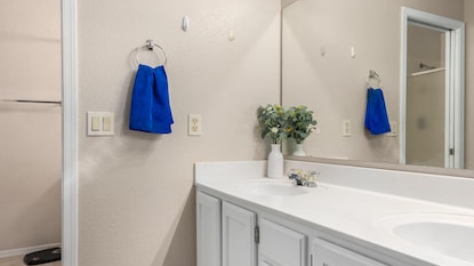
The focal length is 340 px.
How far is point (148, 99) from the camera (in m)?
1.649
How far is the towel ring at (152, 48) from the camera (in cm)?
172.8
